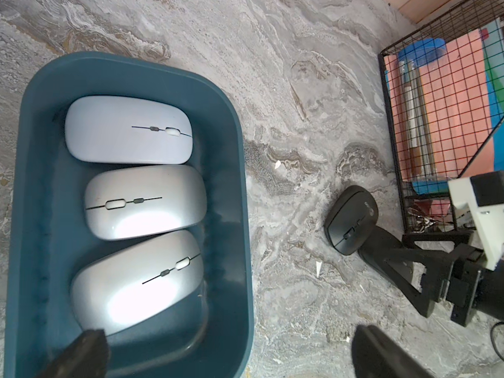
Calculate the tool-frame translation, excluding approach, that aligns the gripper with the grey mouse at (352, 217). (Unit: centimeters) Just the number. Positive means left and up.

[-15.7, -12.4]

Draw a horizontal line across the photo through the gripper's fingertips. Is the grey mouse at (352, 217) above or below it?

above

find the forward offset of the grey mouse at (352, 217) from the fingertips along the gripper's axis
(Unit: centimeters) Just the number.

24.1

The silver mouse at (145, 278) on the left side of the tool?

yes

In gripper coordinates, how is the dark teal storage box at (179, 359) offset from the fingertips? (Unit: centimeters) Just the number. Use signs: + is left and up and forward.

[+4.5, -16.7, +9.8]

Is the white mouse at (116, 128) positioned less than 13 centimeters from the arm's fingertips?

no

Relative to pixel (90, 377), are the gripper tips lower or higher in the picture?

higher

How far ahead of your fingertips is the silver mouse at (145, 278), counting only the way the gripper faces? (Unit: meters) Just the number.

0.113

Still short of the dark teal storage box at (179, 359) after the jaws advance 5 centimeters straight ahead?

yes

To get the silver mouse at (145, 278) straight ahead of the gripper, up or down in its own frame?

down

